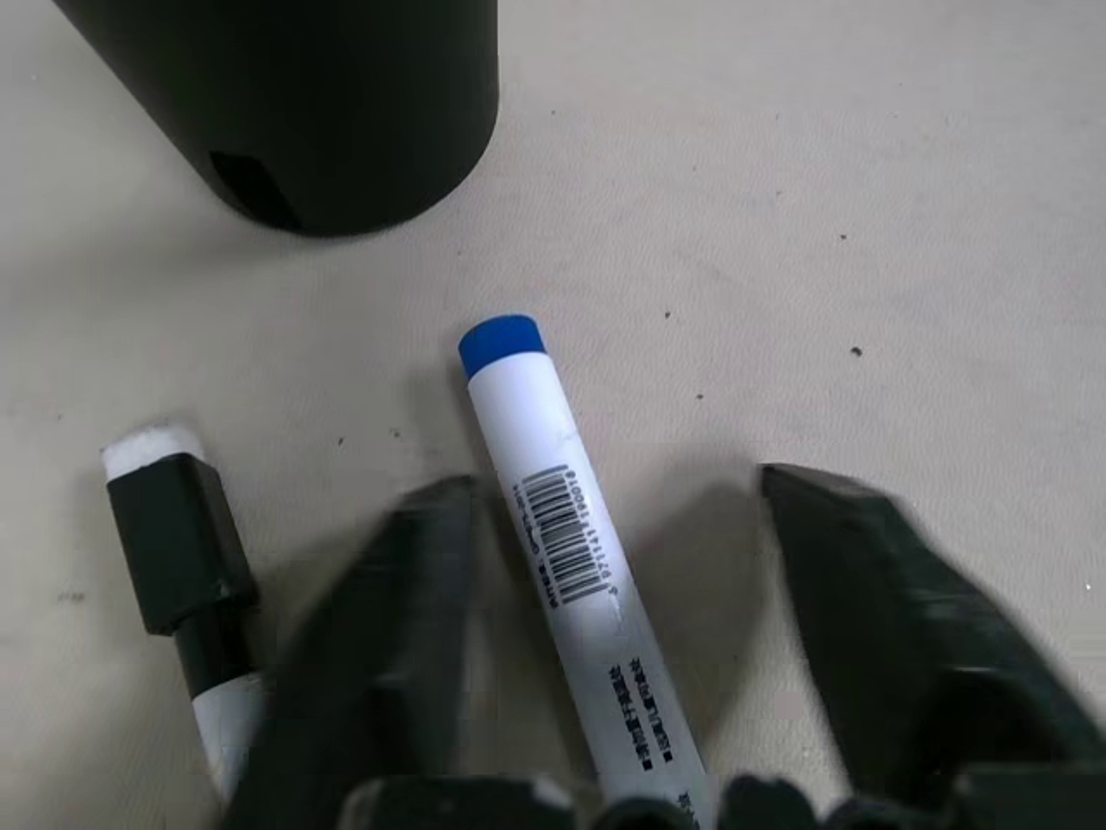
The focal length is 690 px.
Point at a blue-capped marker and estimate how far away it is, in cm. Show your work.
Pixel: (628, 708)
Opposite edges: (542, 595), (626, 563)
Size in pixels = sqrt((626 - 542)^2 + (595 - 563)^2) = 90 px
Real size ≈ 1.2 cm
Distance from the camera = focal length * real size / size in pixels = 690 * 1.2 / 90 = 9.2 cm
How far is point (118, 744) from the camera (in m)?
0.097
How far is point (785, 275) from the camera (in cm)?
12.3
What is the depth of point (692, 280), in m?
0.122
